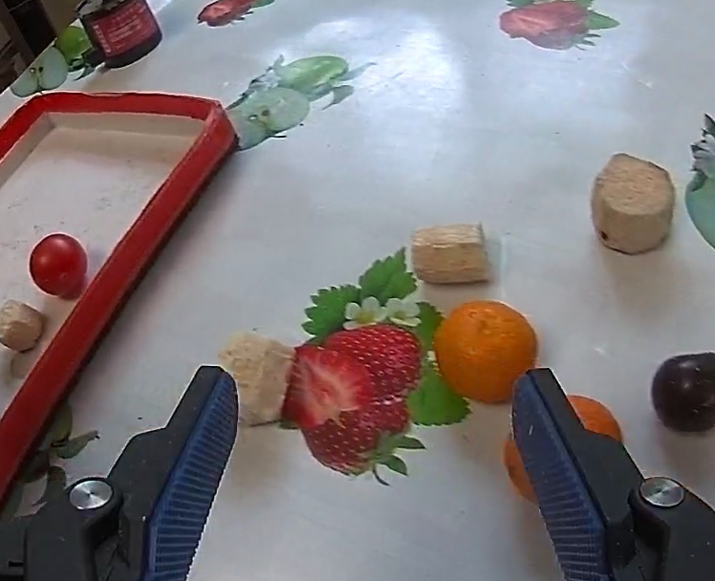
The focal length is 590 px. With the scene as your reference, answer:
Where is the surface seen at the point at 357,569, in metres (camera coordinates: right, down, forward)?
(0.000, 0.092, 0.178)

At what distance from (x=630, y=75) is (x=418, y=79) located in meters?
0.120

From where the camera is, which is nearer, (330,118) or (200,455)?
(200,455)

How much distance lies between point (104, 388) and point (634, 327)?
221 millimetres

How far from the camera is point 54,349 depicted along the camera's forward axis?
23.0 cm

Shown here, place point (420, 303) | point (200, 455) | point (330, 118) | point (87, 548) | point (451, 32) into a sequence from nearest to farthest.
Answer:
point (87, 548)
point (200, 455)
point (420, 303)
point (330, 118)
point (451, 32)

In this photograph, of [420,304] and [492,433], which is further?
[420,304]

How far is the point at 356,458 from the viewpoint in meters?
0.201

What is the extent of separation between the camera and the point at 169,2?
49.3 cm

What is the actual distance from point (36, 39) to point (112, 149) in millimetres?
1808

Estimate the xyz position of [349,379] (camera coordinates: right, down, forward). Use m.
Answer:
(-0.003, 0.034, 0.220)

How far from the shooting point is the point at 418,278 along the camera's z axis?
0.784ft

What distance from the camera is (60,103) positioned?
14.73 inches

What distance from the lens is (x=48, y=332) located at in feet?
0.891

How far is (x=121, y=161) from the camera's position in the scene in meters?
0.341

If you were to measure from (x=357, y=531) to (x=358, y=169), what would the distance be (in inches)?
6.77

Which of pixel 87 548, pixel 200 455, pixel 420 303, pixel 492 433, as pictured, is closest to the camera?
pixel 87 548

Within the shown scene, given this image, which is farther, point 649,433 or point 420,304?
point 420,304

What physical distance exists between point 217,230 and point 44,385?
0.114 m

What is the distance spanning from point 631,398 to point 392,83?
0.219m

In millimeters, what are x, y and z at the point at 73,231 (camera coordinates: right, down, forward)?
(-166, -31, 314)

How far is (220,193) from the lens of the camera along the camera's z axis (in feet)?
0.988

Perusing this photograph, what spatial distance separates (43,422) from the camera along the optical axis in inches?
9.10
